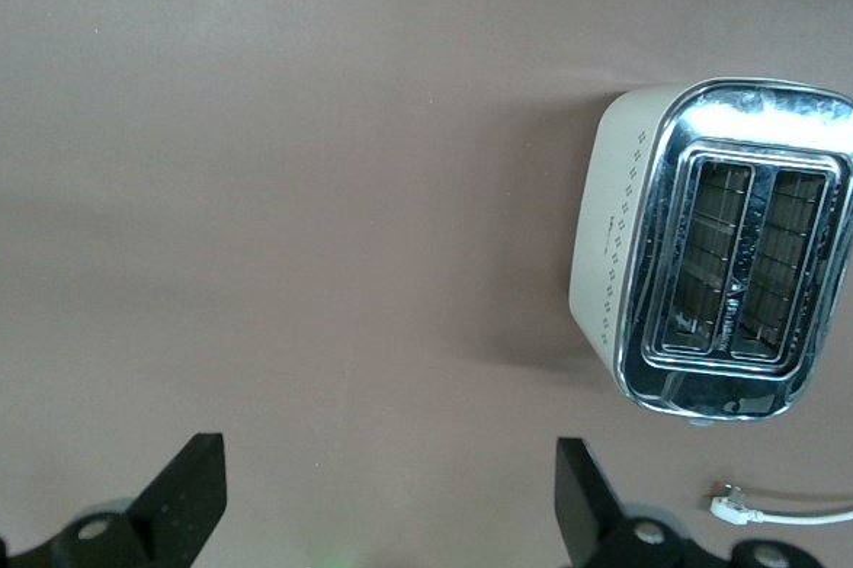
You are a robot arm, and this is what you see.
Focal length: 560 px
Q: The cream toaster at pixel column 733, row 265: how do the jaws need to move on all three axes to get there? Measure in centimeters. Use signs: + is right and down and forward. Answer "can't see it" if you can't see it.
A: (22.9, -1.7, 24.0)
